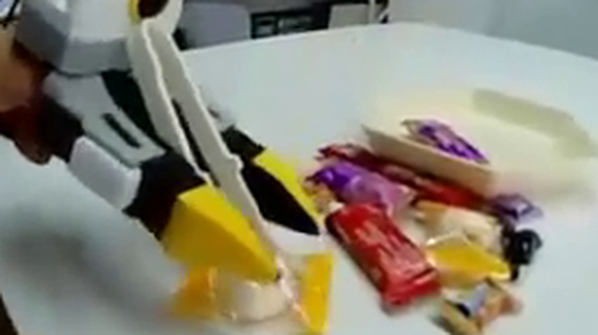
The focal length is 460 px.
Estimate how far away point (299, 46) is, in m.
0.864
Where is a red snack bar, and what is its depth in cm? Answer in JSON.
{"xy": [377, 246], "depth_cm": 23.6}
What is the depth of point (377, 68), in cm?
69.5
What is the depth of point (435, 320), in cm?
20.2
